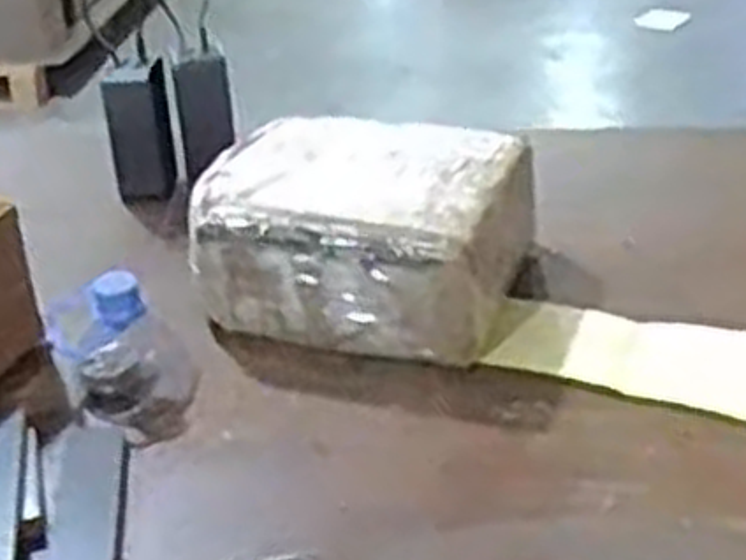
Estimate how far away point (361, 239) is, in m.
0.957
